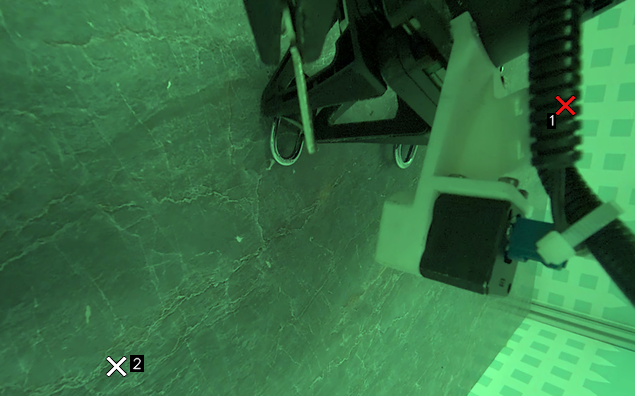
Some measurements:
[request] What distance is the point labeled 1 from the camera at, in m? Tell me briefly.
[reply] Roughly 0.088 metres from the viewpoint.
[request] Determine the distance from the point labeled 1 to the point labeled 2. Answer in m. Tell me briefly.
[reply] Looks like 0.197 metres.
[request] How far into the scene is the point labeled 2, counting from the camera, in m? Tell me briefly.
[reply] Roughly 0.163 metres.
